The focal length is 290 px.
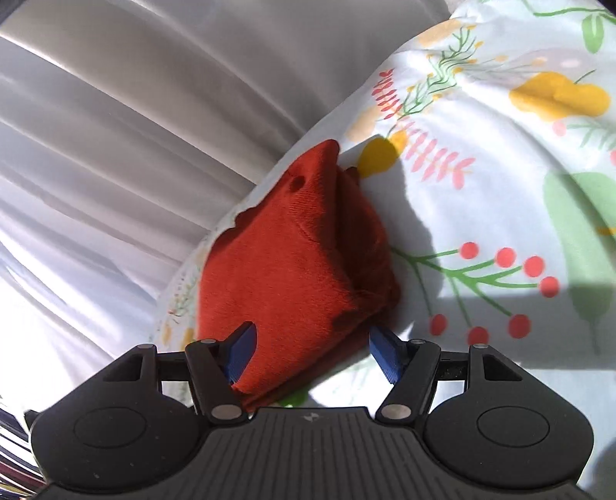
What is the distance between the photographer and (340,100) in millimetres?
441

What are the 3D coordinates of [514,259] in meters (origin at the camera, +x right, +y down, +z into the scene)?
(0.109, -0.001, 0.127)

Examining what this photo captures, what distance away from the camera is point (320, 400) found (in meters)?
0.195

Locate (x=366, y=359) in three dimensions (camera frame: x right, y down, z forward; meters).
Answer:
(0.036, 0.066, 0.181)

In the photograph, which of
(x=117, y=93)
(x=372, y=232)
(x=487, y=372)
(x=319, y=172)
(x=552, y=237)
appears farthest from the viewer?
(x=117, y=93)

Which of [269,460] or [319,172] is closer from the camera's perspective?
[269,460]

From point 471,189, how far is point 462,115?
77 mm

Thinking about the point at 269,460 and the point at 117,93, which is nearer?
the point at 269,460

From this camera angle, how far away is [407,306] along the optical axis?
17.2 cm

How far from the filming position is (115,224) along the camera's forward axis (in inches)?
24.12

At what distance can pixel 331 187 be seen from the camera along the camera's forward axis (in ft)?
0.763

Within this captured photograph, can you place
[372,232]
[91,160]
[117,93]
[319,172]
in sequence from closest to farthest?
[372,232] < [319,172] < [117,93] < [91,160]

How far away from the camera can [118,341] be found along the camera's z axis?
77.6 centimetres

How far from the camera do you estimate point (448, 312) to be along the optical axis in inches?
5.80

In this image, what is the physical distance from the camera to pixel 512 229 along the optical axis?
0.133 meters

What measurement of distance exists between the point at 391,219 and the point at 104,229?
740 millimetres

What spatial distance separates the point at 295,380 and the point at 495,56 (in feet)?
1.139

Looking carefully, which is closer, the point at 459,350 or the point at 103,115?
the point at 459,350

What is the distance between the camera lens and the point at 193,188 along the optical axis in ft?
1.843

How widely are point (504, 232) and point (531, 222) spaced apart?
0.018m

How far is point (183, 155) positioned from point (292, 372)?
1.587 feet

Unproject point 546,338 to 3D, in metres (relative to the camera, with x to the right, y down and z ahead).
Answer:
(0.112, 0.037, 0.099)

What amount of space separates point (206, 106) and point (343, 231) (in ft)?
1.278
